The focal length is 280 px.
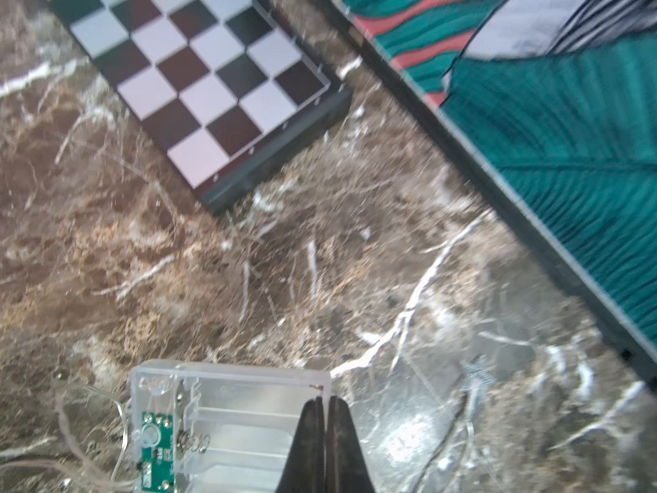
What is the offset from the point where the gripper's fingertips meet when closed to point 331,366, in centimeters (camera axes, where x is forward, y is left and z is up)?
(10.6, -0.4, -2.9)

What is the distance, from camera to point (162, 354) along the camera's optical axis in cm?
19.3

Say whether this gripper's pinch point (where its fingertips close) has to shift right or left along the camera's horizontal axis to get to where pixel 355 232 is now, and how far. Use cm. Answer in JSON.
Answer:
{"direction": "right", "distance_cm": 2.3}

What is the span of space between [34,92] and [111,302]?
0.186m

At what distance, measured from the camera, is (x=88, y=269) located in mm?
202

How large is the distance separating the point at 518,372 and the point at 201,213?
0.271 metres

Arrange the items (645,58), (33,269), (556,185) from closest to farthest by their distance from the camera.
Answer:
1. (645,58)
2. (33,269)
3. (556,185)

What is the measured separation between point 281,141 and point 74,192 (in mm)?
168

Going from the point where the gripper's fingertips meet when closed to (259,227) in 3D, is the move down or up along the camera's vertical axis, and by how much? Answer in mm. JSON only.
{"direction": "up", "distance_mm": 67}

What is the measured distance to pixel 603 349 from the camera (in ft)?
0.720

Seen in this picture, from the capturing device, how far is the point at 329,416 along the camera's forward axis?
80 mm

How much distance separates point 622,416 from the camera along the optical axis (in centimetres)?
20.8

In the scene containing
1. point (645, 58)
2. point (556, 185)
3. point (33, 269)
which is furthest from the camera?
point (556, 185)

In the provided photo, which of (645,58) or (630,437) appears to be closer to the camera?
(645,58)

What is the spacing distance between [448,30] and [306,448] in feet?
1.044

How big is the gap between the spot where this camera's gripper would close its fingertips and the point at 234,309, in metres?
0.130

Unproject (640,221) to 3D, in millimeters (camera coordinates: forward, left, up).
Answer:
(220, -243, 18)

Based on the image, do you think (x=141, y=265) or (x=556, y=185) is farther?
(x=556, y=185)

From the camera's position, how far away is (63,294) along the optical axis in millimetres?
196

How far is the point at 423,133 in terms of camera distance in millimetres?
253

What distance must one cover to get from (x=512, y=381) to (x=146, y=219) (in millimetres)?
303

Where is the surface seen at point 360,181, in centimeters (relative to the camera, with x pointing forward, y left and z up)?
(23.6, -2.7, 5.1)

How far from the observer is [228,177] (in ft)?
0.653

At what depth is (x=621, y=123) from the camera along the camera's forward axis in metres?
0.198

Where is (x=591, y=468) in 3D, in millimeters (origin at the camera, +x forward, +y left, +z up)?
(198, -189, -148)

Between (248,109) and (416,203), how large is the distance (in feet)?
0.496

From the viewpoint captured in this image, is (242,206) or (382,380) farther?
(242,206)
